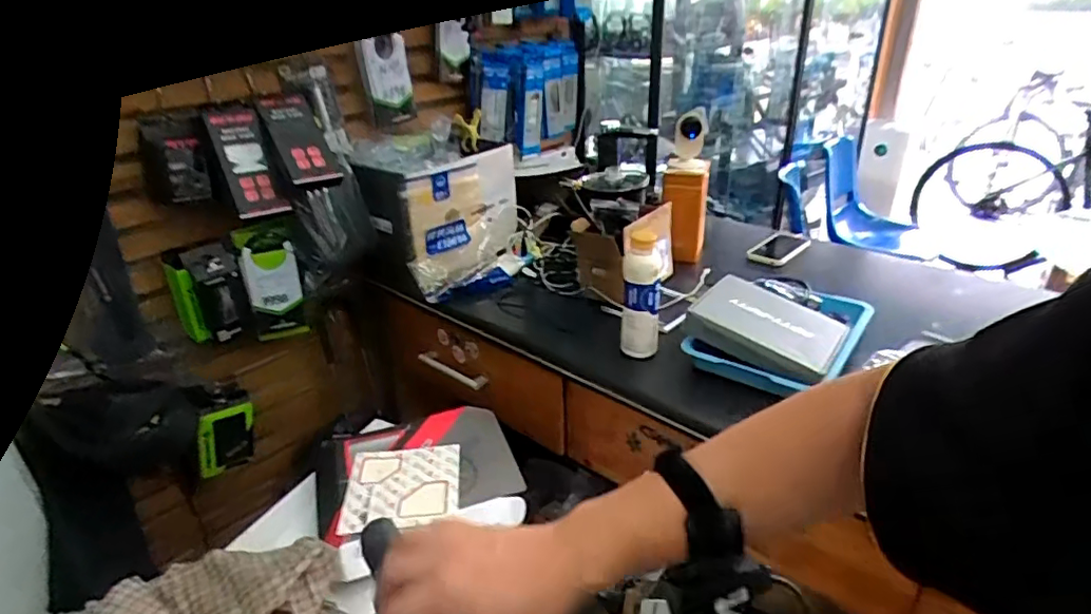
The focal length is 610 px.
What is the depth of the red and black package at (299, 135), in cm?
116.0
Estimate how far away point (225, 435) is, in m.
1.181
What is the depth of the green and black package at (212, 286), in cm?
114.1
